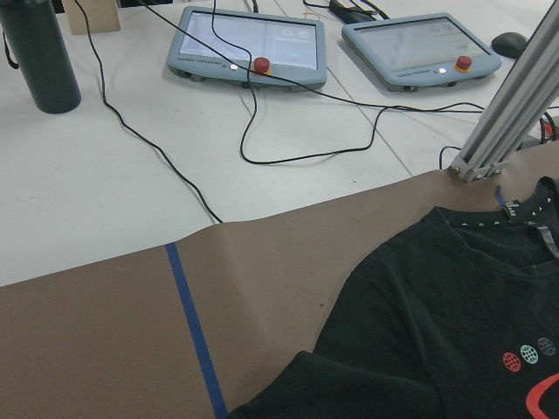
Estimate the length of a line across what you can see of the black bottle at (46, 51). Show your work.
Real span ≈ 6.8 cm
Edge pixels: (17, 61), (64, 46)
Apparent span = √((64 − 17)² + (61 − 46)²) = 49 px
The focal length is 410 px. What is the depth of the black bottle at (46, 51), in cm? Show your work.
Depth = focal length × real span ÷ apparent span = 410 × 6.8 ÷ 49 = 56.9 cm
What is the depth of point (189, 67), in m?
0.73
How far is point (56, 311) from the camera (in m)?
0.36
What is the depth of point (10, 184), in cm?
56.5
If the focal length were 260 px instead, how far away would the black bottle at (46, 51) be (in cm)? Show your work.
Depth = focal length × real span ÷ apparent span = 260 × 6.8 ÷ 49 = 36.1 cm
